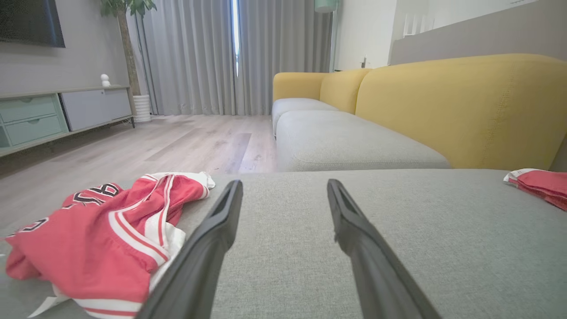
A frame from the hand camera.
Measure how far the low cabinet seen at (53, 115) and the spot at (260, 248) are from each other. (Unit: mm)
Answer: 2277 mm
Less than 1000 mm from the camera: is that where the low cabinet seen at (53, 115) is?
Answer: No
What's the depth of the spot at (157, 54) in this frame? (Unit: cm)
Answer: 330.1 cm
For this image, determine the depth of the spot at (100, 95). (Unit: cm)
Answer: 206.9 cm
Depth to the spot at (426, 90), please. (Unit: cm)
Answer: 90.3 cm
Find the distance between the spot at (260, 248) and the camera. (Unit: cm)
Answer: 25.9 cm
